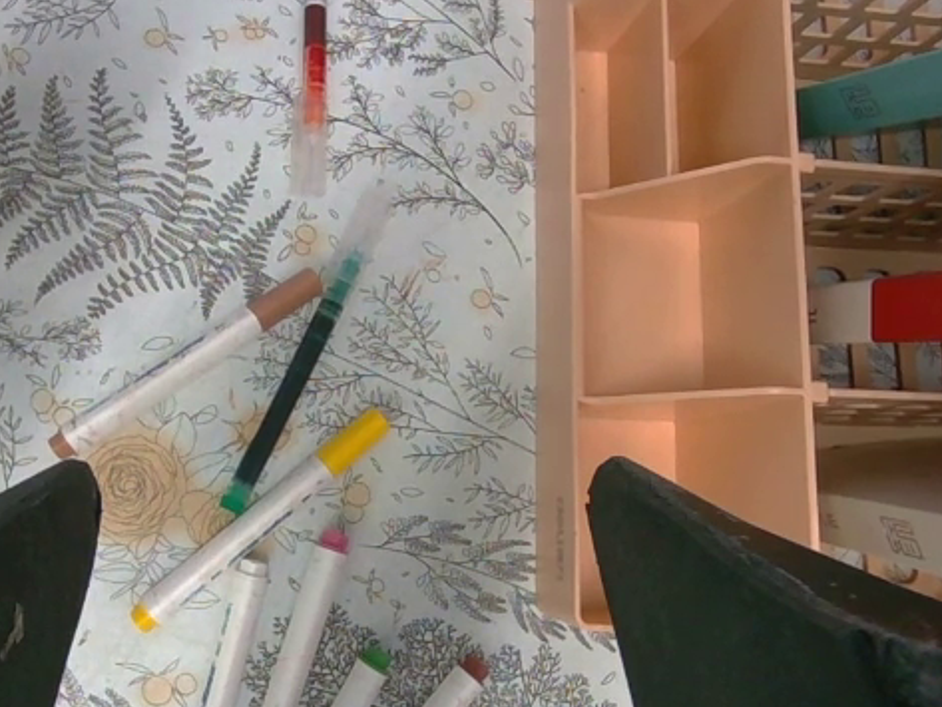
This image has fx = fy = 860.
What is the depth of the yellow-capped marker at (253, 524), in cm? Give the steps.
Real size ≈ 12.3 cm
Endpoints: (135, 623), (385, 416)
Size in the image = √((385 − 135)² + (623 − 416)²) = 325 px
Depth = focal length × real size ÷ size in the image = 860 × 12.3 ÷ 325 = 32.5 cm
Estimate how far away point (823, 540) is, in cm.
28.9
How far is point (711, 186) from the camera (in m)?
0.32
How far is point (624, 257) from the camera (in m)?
0.35
